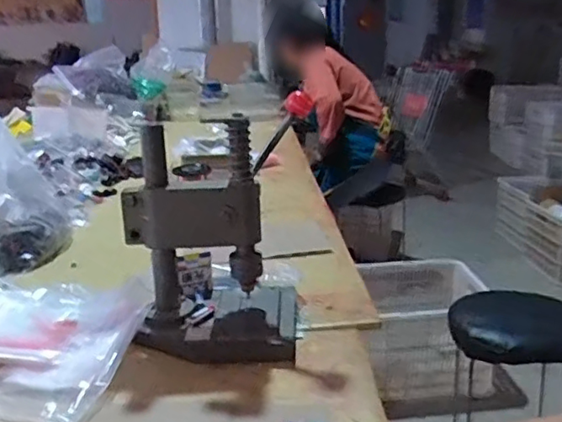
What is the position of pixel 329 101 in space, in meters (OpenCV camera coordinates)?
(0.172, -0.389, 2.059)

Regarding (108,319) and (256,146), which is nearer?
(108,319)

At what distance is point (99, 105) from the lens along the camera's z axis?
2.384 metres

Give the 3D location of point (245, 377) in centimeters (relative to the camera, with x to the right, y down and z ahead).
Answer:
(-4.4, 20.5, 72.5)

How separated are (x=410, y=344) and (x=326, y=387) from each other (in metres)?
1.220

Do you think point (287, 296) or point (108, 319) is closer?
point (108, 319)

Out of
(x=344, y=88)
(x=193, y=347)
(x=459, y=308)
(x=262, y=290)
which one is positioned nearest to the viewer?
(x=193, y=347)

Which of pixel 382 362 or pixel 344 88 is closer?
pixel 382 362

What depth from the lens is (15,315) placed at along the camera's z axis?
828mm

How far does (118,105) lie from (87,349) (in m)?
1.811

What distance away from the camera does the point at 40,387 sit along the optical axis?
713mm

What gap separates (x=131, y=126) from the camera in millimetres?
2352

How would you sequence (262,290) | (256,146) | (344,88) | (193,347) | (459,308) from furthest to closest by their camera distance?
(256,146) → (344,88) → (459,308) → (262,290) → (193,347)

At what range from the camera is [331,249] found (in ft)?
3.693

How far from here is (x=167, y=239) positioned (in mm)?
773

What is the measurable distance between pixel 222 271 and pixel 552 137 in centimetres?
214.0

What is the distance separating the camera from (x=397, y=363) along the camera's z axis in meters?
1.846

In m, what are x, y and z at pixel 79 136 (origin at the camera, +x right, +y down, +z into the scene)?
(-0.634, -0.237, 1.870)

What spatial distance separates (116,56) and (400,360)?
5.615 feet

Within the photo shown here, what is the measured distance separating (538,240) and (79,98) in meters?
1.919

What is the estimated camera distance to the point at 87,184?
1.589m

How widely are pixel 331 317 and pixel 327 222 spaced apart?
41.0cm

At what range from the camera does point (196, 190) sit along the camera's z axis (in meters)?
0.756
